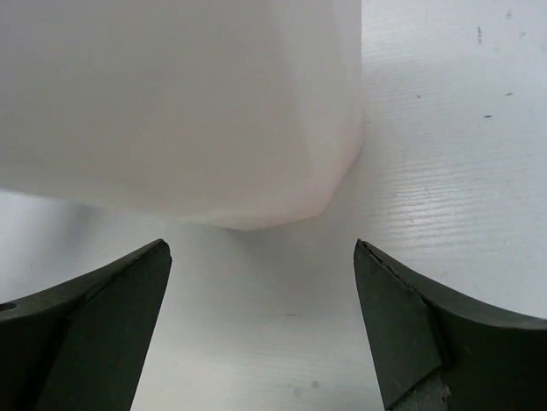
**Question:** Can you tell how far pixel <503, 159> is from the camera?
**Answer:** 0.240 meters

**Question:** How far do you reckon pixel <454, 96> is from pixel <115, 324>?
**Answer:** 0.273 meters

**Question:** So how far away from us is pixel <494, 19> in this picture?
**Answer:** 0.264 meters

**Question:** distance camera pixel <115, 324>
**Answer:** 0.100 meters

**Question:** Pixel <454, 96> — depth?
**Answer:** 0.261 meters

**Question:** What is the direct line distance between pixel <503, 159> and pixel <494, 19>?
**Answer:** 0.114 meters

**Question:** Going by depth from the camera, is pixel <78, 359> the nearer one relative to pixel <418, 277>?
**Answer:** yes

**Question:** Under 0.48 meters from the camera, pixel <366, 385>?
**Answer:** yes

